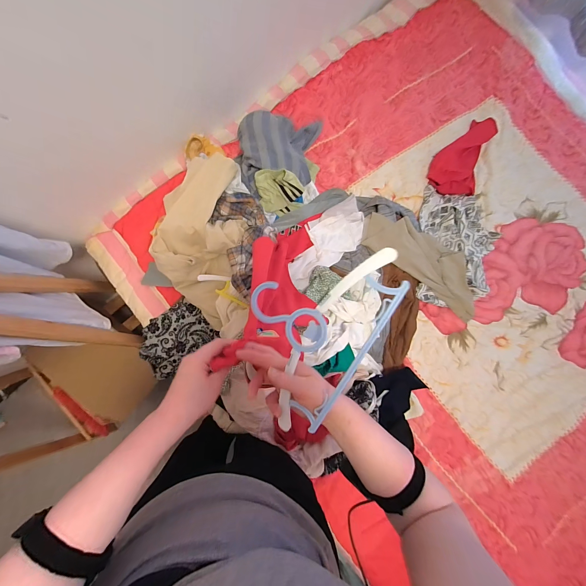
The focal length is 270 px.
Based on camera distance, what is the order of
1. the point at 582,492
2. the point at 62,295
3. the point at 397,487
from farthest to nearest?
the point at 582,492
the point at 62,295
the point at 397,487

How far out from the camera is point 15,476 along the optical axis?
122.5 centimetres

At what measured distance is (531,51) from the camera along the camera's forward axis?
3.327ft

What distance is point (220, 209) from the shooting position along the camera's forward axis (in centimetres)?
78.9

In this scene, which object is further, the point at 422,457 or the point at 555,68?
the point at 555,68

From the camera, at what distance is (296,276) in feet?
2.698

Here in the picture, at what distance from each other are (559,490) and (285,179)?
127.1 centimetres

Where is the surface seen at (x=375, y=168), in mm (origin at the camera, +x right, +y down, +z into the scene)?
(294, -443, 953)

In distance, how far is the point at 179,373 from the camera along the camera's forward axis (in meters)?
0.369

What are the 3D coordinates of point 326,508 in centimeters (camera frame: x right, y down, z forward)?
(10.2, 65.0, 81.0)

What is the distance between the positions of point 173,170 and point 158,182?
0.062m

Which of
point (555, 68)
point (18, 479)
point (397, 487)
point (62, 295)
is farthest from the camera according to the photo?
point (18, 479)

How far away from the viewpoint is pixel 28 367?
109.8 centimetres

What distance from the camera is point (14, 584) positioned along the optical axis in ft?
0.755

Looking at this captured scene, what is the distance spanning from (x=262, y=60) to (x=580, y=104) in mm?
1210

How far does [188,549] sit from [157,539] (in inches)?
1.95

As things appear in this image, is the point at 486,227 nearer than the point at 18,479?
Yes

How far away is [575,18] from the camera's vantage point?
2.848 ft

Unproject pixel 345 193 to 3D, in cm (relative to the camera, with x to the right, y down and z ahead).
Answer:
(17.7, -33.8, 91.4)

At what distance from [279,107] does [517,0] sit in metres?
0.923

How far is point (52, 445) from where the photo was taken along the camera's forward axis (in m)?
1.007

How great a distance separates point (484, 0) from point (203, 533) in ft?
5.764

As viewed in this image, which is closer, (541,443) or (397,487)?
(397,487)
